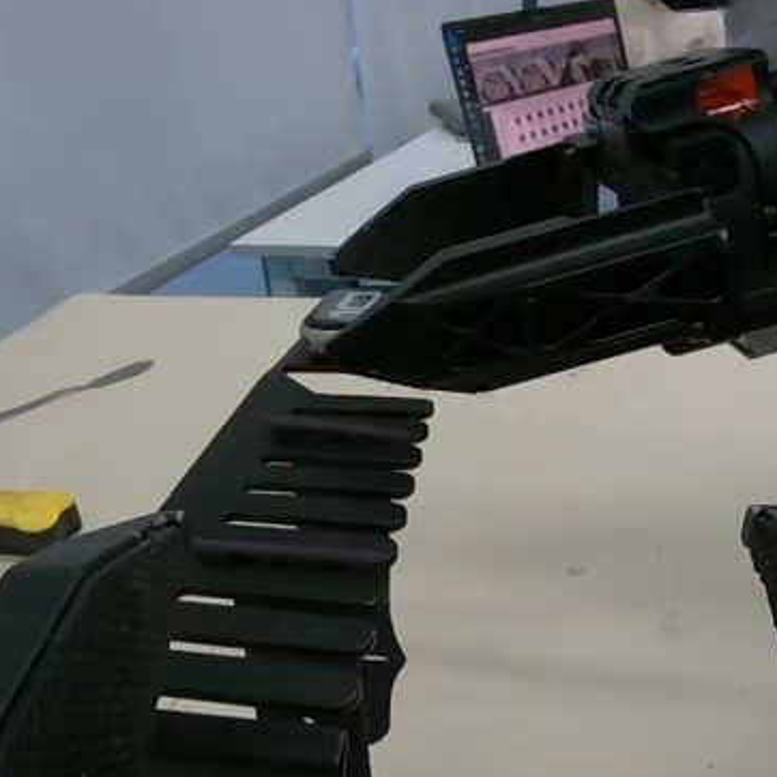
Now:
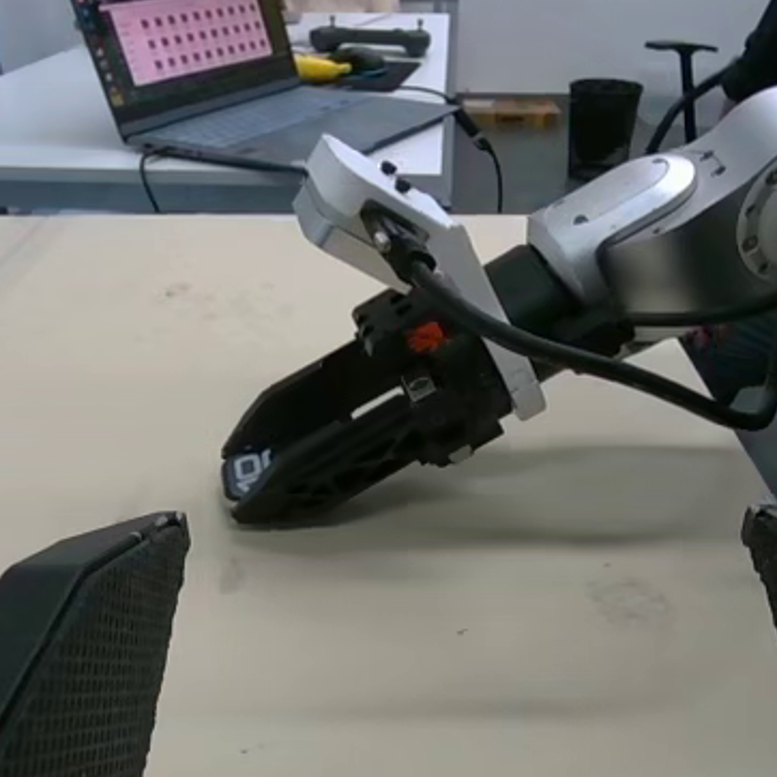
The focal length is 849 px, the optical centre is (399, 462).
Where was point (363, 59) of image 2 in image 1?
hidden
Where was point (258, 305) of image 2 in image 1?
[646, 385]
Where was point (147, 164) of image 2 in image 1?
hidden
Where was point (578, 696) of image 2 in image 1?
out of view
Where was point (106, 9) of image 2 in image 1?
[487, 111]
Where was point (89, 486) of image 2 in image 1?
[532, 535]
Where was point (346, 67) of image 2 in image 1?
hidden
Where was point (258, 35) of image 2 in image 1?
hidden
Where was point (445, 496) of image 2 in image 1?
out of view
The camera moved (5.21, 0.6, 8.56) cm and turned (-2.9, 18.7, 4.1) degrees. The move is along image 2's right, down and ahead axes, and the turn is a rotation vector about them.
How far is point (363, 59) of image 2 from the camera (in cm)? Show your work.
Same point in image 1: hidden, so can't triangulate
Depth: about 118.3 cm
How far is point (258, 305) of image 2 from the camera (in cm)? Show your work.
Same point in image 1: (646, 385)
Lens distortion: small
Without the rotation = (646, 385) rotated by (2.9, -18.7, -4.1) degrees = (356, 338)
Disparity in x = 356 - 258 = 98 px
Pixels from centre = 356 - 399 = -43 px
Depth = (focal length * move right - pixels from centre * move ahead) / disparity = (849 * 5.21 - (-43) * 8.56) / 98 = (4423.29 - (-368.08)) / 98 = 4791.37 / 98 = 48.9 cm
